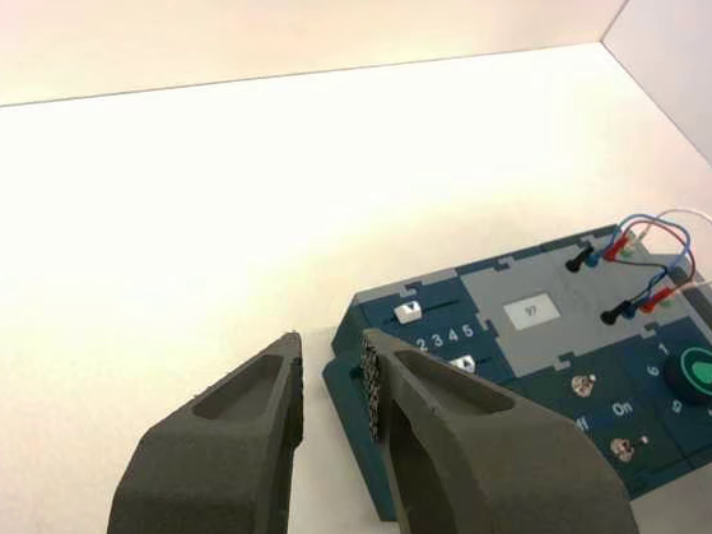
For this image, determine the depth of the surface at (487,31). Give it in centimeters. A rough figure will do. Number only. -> 81
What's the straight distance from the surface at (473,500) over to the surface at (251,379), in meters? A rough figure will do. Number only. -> 0.05
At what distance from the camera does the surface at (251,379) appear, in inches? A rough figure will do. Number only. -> 4
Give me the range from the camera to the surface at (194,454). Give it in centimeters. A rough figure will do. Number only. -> 8
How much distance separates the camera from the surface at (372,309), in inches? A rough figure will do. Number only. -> 18
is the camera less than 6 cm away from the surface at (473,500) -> No
